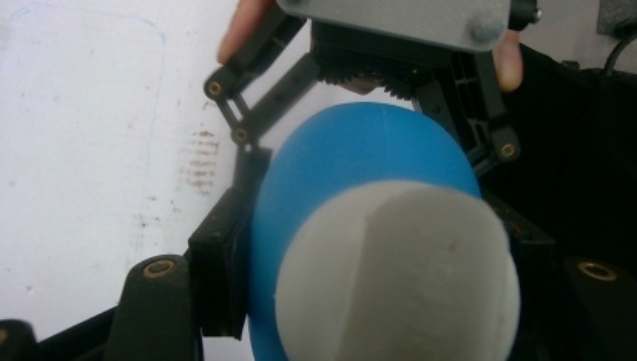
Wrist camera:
| camera depth of pixel <145, 162> | 38 cm |
| pixel <444, 84> distance to camera | 14 cm |
| depth difference (pixel <569, 96> farther than pixel <131, 67>) | 8 cm |
| pixel <171, 190> observed depth | 38 cm |
| distance camera to pixel <65, 176> | 38 cm |
| depth at pixel <151, 19> | 38 cm |
| est. distance pixel <131, 67> to pixel <65, 176> | 15 cm |
